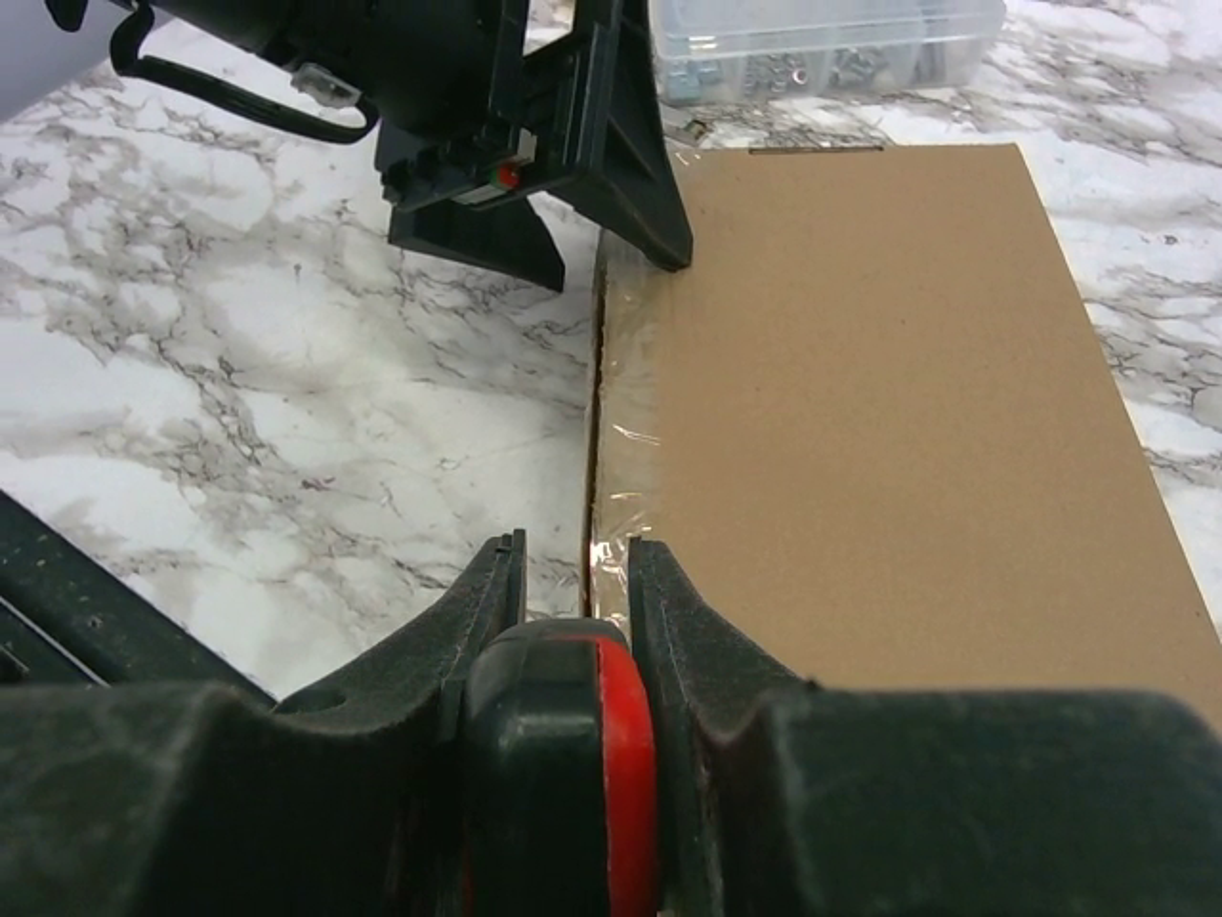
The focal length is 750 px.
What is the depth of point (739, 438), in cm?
25.3
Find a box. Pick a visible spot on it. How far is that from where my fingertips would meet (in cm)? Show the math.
Where the fingertips would meet: pixel (587, 562), depth ≈ 14.9 cm
Box: pixel (867, 428), depth ≈ 25.3 cm
Forward = object depth − fingertip depth = 25.3 − 14.9 = 10.4 cm
Right of the fingertips ≈ 9.1 cm
Down from the fingertips ≈ -3.1 cm
Total distance = √(forward² + right² + down²) = √(10.4² + 9.1² + (-3.1)²) = 14.2 cm
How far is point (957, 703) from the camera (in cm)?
3.3
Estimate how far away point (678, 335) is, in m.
0.278
